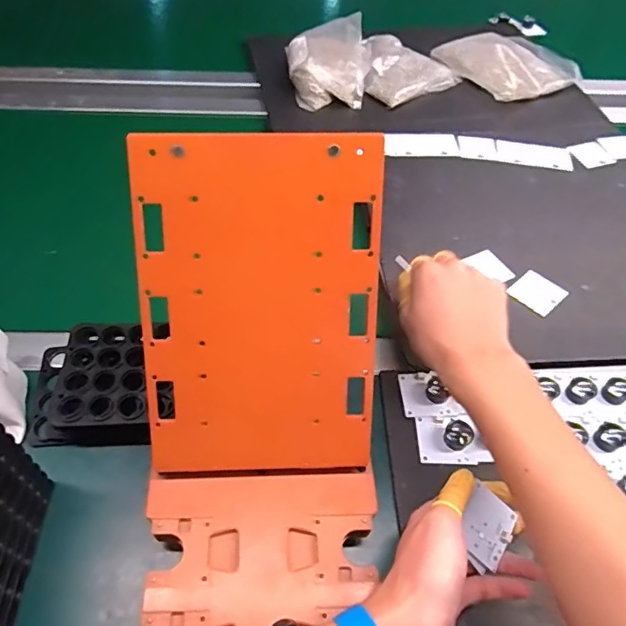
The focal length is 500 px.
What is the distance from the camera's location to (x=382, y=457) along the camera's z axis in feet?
1.401

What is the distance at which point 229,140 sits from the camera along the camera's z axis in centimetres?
31.9

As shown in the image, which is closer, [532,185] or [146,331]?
[146,331]

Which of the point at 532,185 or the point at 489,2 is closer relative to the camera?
the point at 532,185

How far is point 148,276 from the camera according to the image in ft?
1.072

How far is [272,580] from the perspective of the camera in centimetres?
33.4

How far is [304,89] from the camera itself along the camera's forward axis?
0.743 meters

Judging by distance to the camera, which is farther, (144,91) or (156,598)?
(144,91)

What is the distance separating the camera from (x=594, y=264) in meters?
0.575

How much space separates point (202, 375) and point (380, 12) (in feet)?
3.719

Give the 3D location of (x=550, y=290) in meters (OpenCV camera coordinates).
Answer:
(0.244, -0.022, 0.543)

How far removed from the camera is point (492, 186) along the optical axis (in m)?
0.649

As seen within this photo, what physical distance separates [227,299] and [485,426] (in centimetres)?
19.2

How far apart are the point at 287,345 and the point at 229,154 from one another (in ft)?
0.430

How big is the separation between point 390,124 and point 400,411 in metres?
0.461

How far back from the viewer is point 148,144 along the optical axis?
0.309 m

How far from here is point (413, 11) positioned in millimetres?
1204

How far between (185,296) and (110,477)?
7.03 inches

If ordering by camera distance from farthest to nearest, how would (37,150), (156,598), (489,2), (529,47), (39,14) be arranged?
(489,2)
(39,14)
(529,47)
(37,150)
(156,598)

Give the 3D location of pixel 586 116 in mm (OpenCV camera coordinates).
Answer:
(396, -285, 781)

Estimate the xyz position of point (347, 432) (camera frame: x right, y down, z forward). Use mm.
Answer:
(24, 88, 367)

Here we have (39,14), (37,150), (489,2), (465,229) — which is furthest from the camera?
(489,2)

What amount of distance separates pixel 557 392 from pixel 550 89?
21.07 inches
